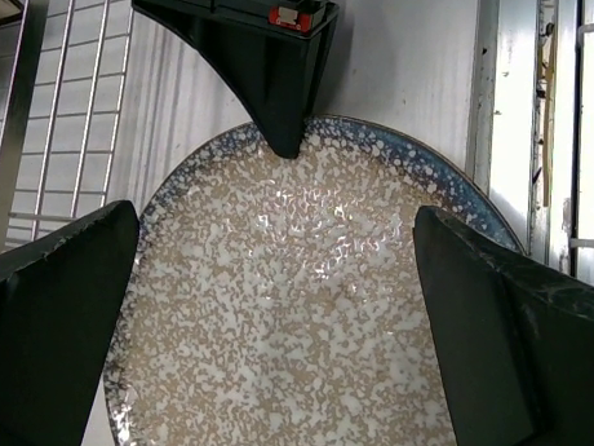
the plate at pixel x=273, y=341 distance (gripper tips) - 0.163 meters
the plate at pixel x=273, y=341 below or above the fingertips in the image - below
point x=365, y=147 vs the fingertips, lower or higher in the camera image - higher
